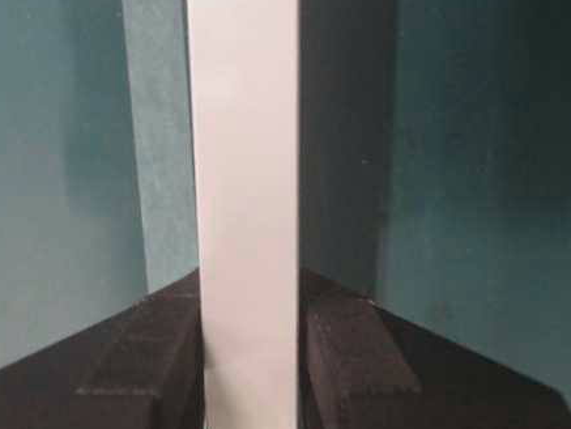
Report the depth value at the board @ (241, 119). In centimeters, please. Answer in a sentence. The distance between the camera and the board @ (241, 119) comes out to 11.6 centimetres.
What's farther from the viewpoint: the spot at (4, 158) or the spot at (197, 330)? Use a full sentence. From the camera's viewpoint, the farther of the spot at (4, 158) and the spot at (197, 330) is the spot at (4, 158).
Could you estimate how far the spot at (39, 139) is from the camera? In centimeters, please. Use a full sentence. The camera sees the spot at (39, 139) at a depth of 16.8 centimetres.
The spot at (153, 322) is how far from the camera? In centimeters, please. Use a full sentence. The camera sees the spot at (153, 322) at a depth of 11.4 centimetres.
What's the distance to the spot at (67, 130) from the camera position? In centimeters, please. Use a full sentence. The spot at (67, 130) appears at a camera distance of 16.8 centimetres.
How much further away from here is the spot at (72, 187) than the spot at (256, 419)? In centimeters, please. Use a full sentence. Taking the spot at (256, 419) as the reference, the spot at (72, 187) is farther away by 4.2 centimetres.
